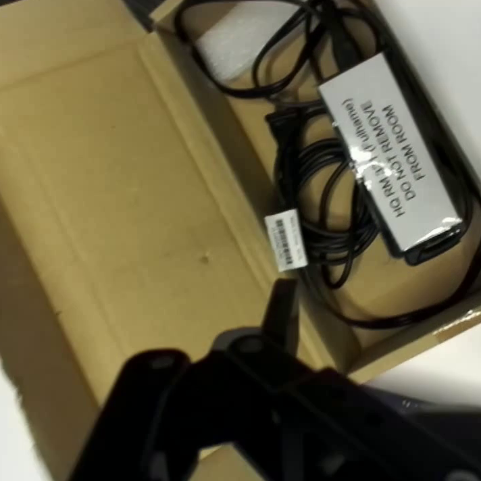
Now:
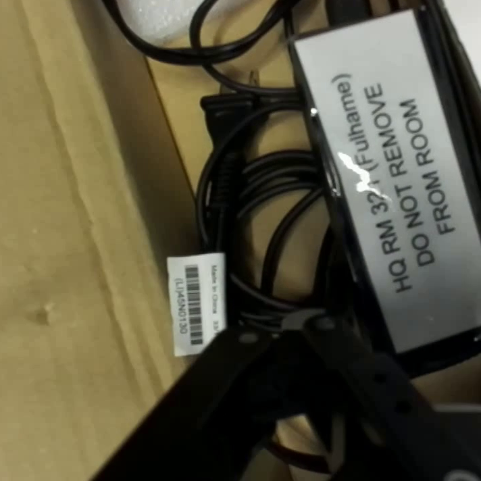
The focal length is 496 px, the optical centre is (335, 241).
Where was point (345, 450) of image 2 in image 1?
on the gripper
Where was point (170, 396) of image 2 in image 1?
on the gripper
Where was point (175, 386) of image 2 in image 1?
on the gripper
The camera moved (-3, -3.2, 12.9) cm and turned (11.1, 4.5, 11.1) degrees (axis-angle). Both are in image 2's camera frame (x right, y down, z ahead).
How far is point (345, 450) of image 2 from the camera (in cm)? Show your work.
Same point in image 1: it moves with the camera, so can't triangulate
Depth ≈ 9.9 cm
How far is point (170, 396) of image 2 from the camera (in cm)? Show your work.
Same point in image 1: it moves with the camera, so can't triangulate
Depth ≈ 9.7 cm
